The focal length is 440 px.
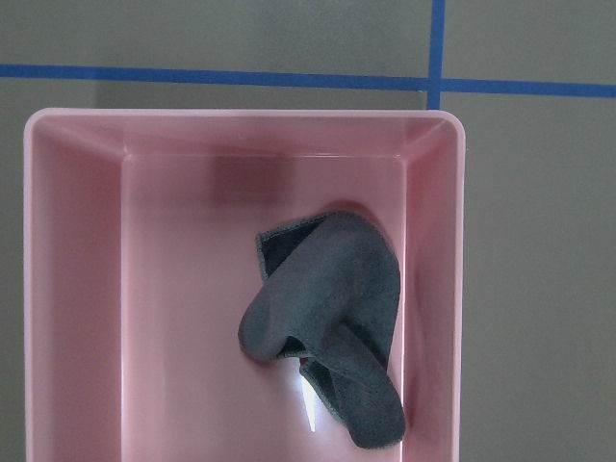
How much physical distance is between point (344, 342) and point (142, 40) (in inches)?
10.94

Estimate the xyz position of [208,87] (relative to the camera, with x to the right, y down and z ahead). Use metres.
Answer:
(-0.080, -0.113, 0.351)

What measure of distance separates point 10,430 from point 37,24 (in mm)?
328

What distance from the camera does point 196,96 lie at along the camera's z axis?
35.2 cm

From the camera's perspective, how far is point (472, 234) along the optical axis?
35.1 centimetres

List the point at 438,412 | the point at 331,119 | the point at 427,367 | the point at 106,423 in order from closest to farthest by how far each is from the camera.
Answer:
the point at 331,119
the point at 438,412
the point at 427,367
the point at 106,423

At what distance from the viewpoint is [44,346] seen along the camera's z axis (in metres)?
0.266

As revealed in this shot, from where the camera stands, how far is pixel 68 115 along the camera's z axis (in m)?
0.253

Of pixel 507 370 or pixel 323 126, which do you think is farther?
pixel 507 370

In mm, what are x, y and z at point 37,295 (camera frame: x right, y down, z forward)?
(-158, 38, 258)

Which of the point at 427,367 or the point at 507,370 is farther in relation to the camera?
the point at 507,370

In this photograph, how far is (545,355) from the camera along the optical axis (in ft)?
1.159

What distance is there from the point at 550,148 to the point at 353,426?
0.261m

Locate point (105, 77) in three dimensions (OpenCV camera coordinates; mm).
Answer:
(-162, -121, 353)

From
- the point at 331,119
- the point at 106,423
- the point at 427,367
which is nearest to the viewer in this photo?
the point at 331,119

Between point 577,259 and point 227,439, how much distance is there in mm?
312

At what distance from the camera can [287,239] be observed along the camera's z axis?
1.143 ft

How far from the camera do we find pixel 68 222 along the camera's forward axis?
0.287 meters

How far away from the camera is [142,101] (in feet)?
1.156

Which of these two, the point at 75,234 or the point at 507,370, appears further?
the point at 507,370

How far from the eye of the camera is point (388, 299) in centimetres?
33.2

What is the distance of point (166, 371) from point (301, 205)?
0.170 meters

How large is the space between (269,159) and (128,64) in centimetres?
13.5
